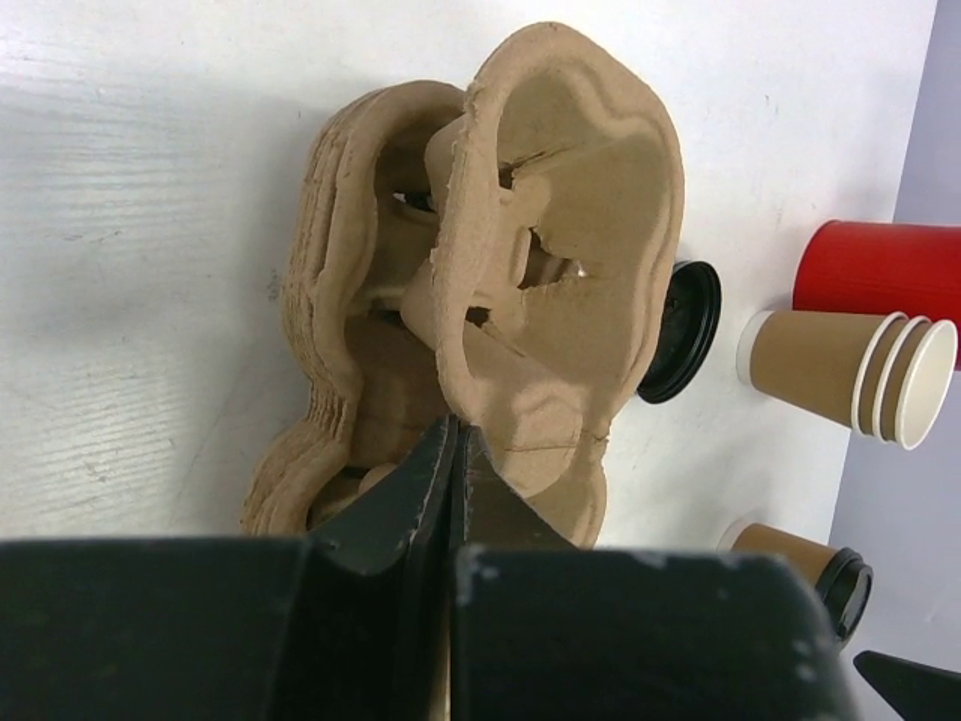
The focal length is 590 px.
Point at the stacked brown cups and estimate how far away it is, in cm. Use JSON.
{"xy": [819, 361], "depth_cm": 40.4}
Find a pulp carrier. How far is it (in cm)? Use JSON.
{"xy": [578, 256], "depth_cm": 20.0}
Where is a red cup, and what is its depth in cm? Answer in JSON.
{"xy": [879, 268], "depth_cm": 44.3}
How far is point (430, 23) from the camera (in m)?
0.238
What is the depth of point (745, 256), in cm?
43.0
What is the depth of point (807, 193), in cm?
46.5
